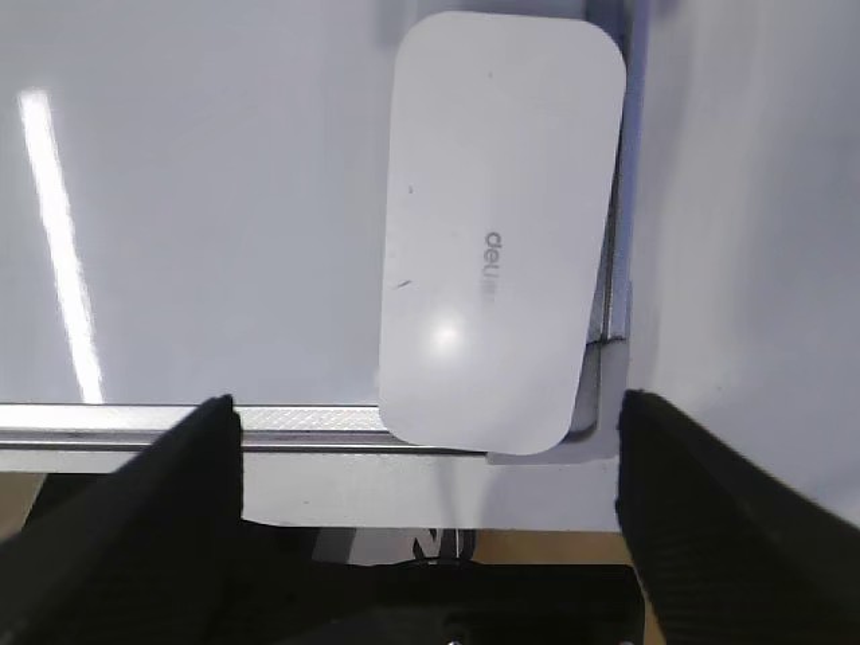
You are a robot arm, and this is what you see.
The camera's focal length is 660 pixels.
Prompt: What's the remaining forward stroke to the eraser @ [496, 235]? Tell me briefly.
Response: Approximately 84 millimeters.

Prompt: How far across, left or right, is the eraser @ [496, 235] from the jaws? Tell me briefly.
Response: 22 millimeters to the right or so.

Prompt: For the gripper to line up with the eraser @ [496, 235], what vertical move in the gripper's frame is needed? Answer in a sentence.
Response: That's 10 millimeters up, gripper frame.

